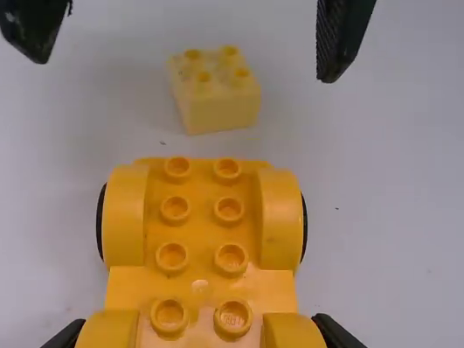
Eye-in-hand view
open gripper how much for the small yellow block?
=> 36 mm
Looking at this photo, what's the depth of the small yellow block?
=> 137 mm
